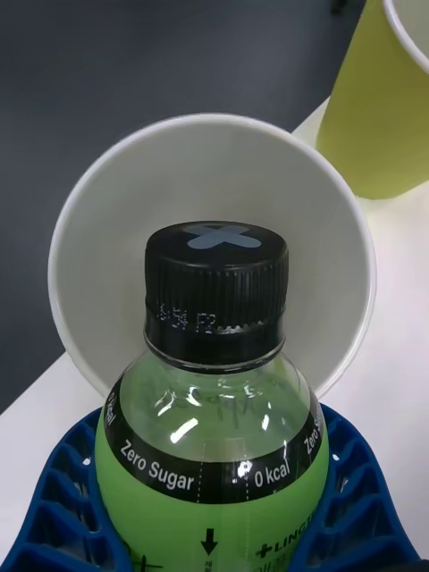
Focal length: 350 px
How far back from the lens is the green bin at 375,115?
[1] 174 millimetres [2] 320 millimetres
2
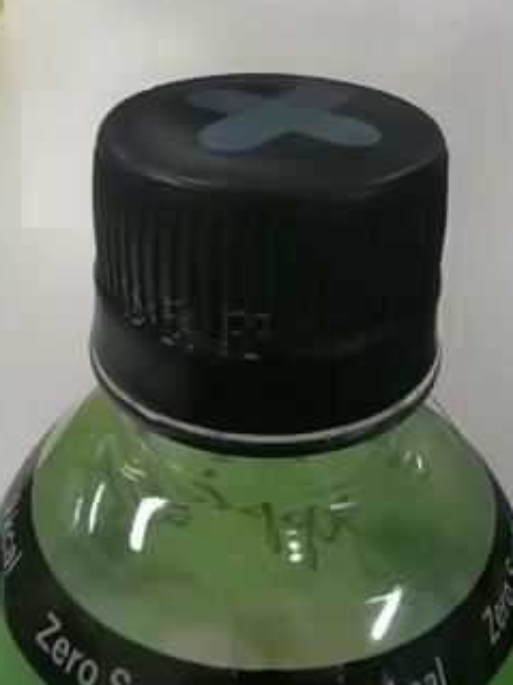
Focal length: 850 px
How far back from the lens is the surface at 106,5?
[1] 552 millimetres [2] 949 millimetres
1
